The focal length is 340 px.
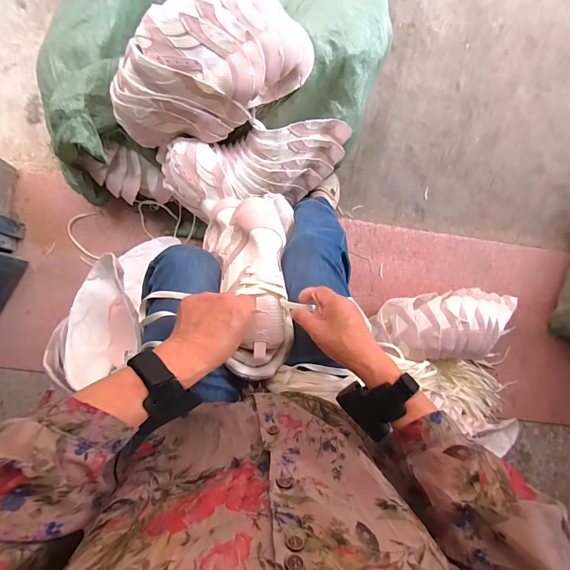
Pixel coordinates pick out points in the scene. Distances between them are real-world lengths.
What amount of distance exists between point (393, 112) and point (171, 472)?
107.9 centimetres

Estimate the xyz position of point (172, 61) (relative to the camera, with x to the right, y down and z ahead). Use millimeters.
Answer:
(-191, -377, 609)

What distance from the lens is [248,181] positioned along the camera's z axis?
0.72m

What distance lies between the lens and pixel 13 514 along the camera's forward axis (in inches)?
8.63

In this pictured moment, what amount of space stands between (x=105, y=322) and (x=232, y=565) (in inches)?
18.79

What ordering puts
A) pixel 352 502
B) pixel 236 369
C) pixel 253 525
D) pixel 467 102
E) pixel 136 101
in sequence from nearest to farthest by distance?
pixel 253 525, pixel 352 502, pixel 236 369, pixel 136 101, pixel 467 102

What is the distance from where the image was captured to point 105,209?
907 millimetres

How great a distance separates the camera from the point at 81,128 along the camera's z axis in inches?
26.59

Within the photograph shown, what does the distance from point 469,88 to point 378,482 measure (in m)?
1.23

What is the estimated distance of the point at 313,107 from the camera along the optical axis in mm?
768

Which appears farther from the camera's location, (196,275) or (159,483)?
(196,275)

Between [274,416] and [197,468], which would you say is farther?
[274,416]

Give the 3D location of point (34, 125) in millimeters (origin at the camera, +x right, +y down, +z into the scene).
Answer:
(-671, -423, 959)

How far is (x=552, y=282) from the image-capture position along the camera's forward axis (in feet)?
3.24

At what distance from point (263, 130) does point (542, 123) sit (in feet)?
3.17

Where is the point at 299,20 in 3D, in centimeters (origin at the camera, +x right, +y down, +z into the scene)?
(3.0, -51.6, 70.0)

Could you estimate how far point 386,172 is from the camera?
1006 millimetres

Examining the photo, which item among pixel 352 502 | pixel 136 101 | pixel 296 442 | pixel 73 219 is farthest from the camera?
pixel 73 219

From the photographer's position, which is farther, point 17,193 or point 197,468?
point 17,193

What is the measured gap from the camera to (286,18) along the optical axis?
25.99 inches

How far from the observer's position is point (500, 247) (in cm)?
98.5

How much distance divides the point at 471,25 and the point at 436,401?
117.4 centimetres

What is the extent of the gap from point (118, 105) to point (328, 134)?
16.01 inches
